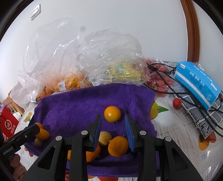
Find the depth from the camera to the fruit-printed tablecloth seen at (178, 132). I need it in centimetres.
Roughly 12.3 cm.
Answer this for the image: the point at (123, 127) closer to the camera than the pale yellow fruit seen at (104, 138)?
no
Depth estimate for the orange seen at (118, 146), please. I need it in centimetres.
11.2 cm, roughly.
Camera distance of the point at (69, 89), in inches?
Estimated at 11.7 in.
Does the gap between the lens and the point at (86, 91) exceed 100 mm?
yes
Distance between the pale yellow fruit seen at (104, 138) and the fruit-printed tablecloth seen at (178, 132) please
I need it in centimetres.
~14.5 cm
